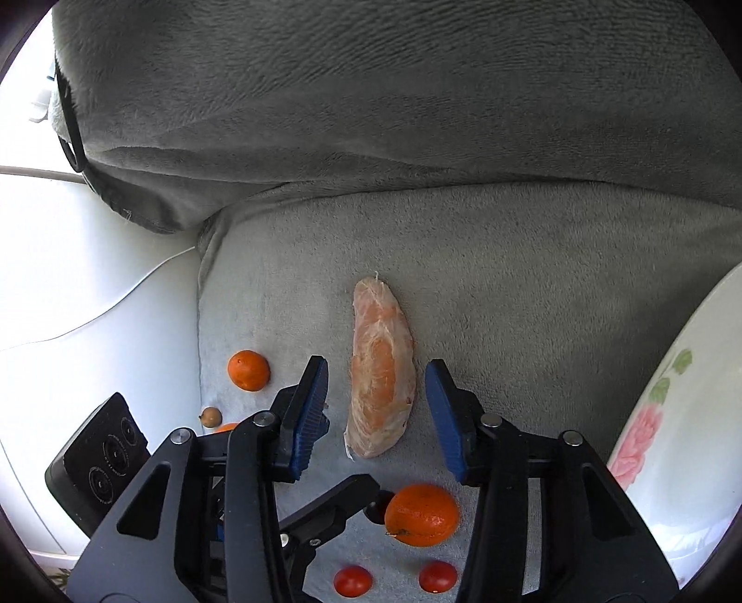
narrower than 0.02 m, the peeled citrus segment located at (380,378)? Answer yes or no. no
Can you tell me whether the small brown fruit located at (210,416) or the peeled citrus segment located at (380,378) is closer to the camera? It's the peeled citrus segment.
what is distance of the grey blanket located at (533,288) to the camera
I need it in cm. Estimated at 11.5 cm.
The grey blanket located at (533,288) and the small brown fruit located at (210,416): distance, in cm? Close to 35.8 cm.
